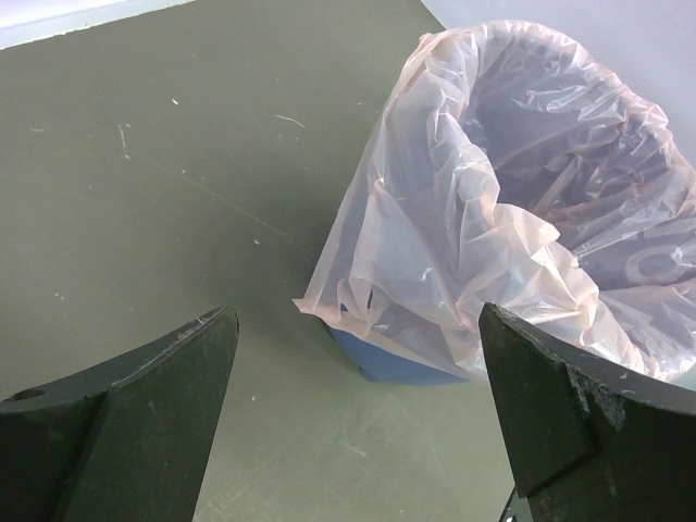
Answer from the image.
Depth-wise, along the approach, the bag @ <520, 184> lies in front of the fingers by 23.2 centimetres.
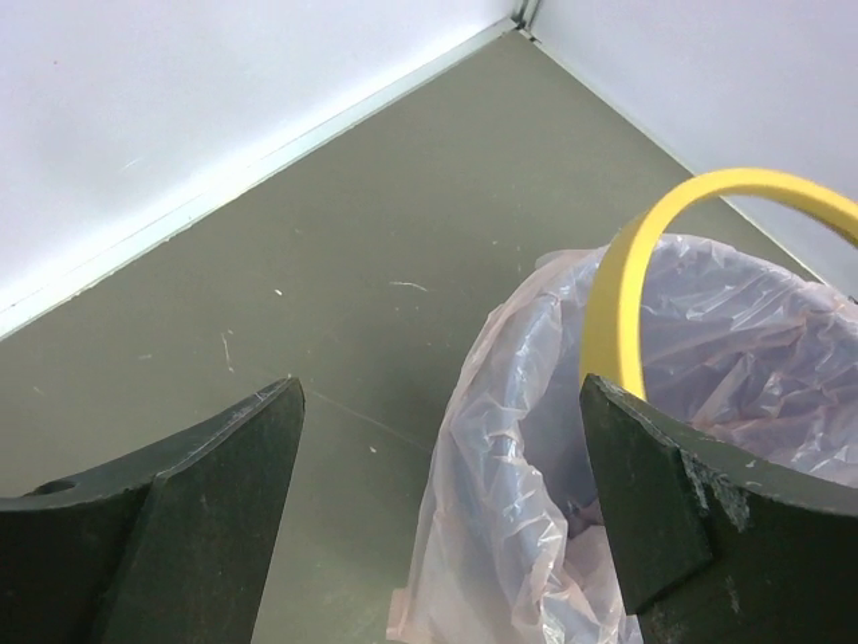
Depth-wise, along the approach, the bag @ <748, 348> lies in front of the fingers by 12.2 centimetres.
